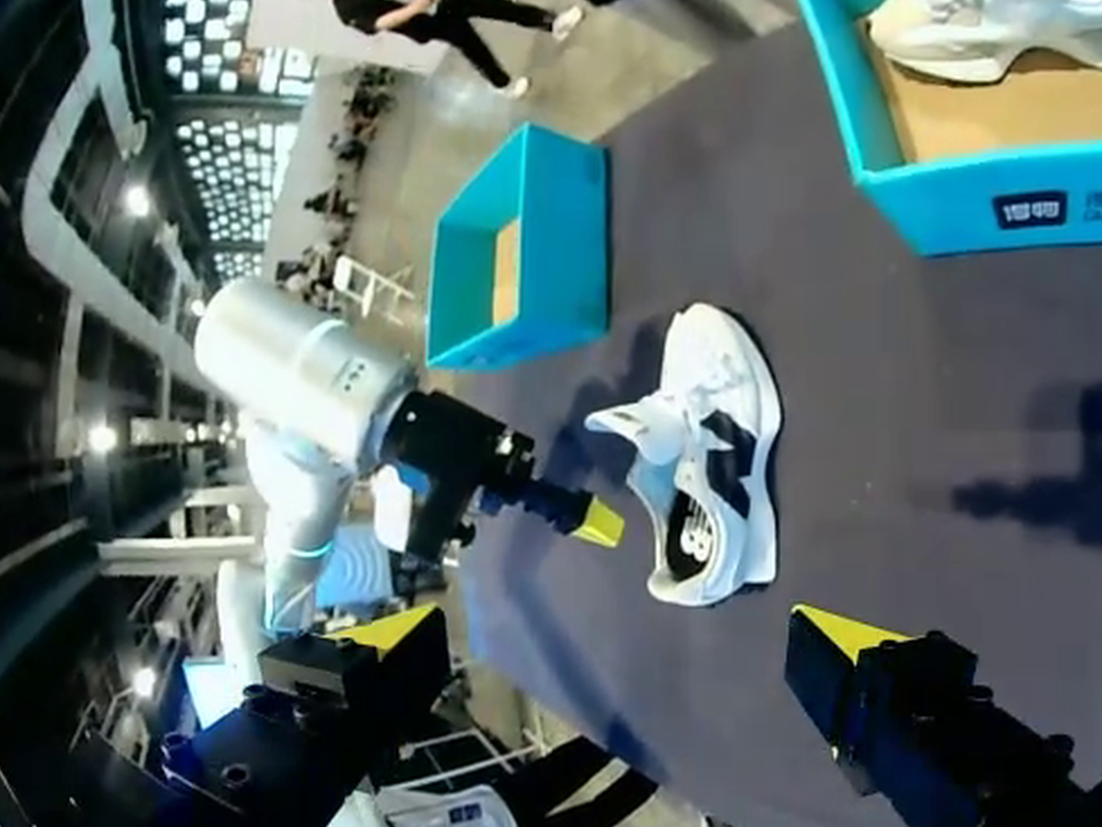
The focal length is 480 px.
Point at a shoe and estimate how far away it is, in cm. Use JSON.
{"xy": [713, 454], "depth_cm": 40.6}
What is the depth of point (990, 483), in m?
0.283
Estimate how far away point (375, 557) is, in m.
3.119
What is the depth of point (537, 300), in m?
0.556
